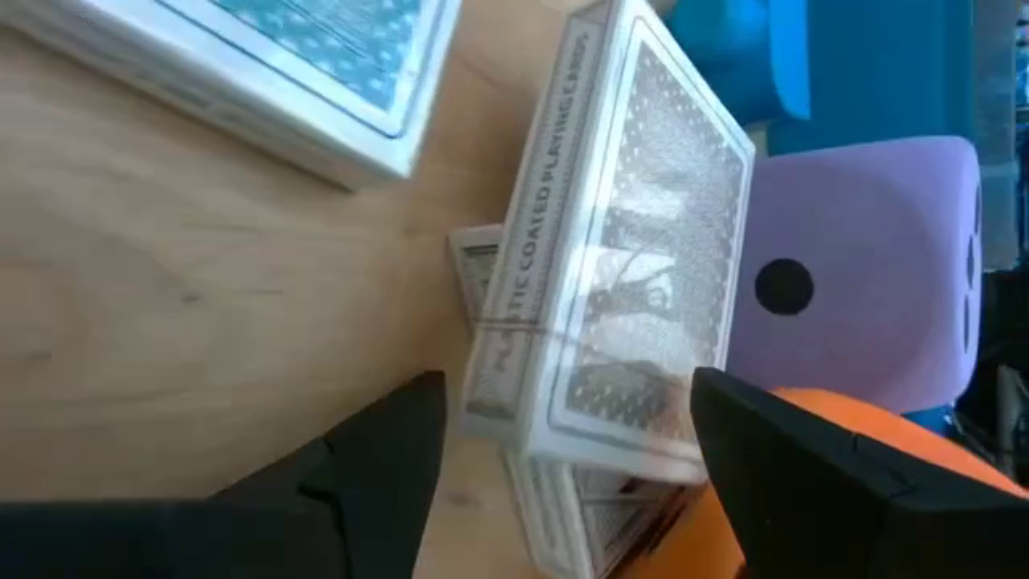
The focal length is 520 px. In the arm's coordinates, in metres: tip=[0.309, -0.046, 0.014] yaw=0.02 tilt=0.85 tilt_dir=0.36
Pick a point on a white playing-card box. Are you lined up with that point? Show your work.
White playing-card box: pixel (619, 275)
Where the gripper would land if lowered straight down: (566, 385)
Gap right in the picture ≈ -0.002 m
Gap up in the picture ≈ 0.024 m
Picture right, in the arm's axes = (cos(yaw), sin(yaw)) = (cos(0.02), sin(0.02)) = (1.000, 0.020)
Picture up, in the arm's axes = (-sin(yaw), cos(yaw)) = (-0.020, 1.000)
Move = gap right × picture right + gap up × picture up = -0.002 × (1.000, 0.020) + 0.024 × (-0.020, 1.000) = (-0.002, 0.024) m
Goal = tip + move = (0.309, -0.046) + (-0.002, 0.024) = (0.307, -0.022) m
Length of the move = √((-0.002)² + 0.024²) = 0.024 m
Lined up (within 0.02 m)? 0.024 ≥ 0.02, so no
